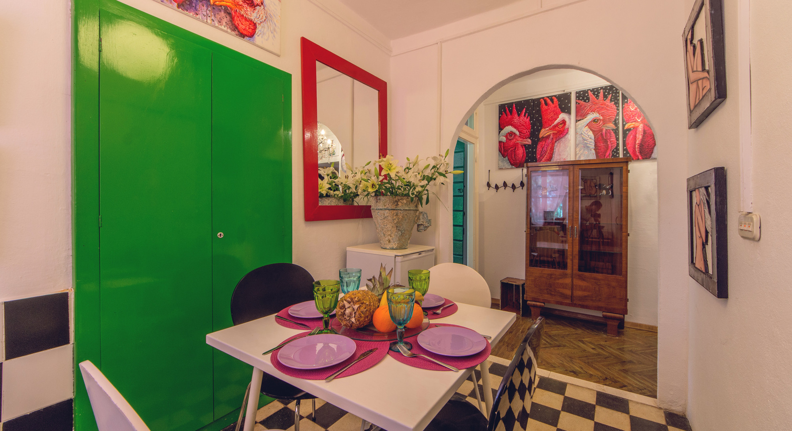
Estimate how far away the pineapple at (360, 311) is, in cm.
114.4
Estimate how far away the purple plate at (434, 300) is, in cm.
148.4
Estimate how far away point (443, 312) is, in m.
1.377
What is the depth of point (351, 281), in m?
1.324
